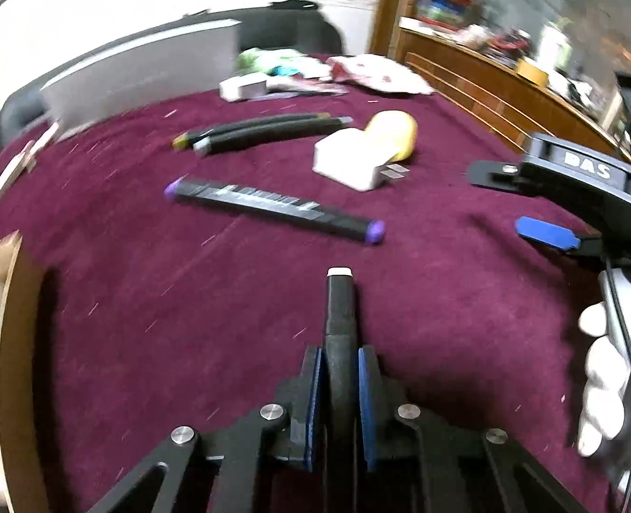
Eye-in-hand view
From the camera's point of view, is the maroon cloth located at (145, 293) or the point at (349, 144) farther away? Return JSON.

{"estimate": "point at (349, 144)"}

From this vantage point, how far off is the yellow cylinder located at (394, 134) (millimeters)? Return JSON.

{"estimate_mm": 221}

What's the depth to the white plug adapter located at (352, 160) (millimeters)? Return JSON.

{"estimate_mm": 201}

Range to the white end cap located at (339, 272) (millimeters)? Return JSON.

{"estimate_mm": 147}

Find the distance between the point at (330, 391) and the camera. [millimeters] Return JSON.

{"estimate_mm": 95}

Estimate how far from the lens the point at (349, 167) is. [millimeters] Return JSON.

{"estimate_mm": 205}

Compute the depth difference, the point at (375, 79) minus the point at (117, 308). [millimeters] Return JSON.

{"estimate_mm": 215}

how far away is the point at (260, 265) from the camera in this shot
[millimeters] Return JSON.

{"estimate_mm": 158}

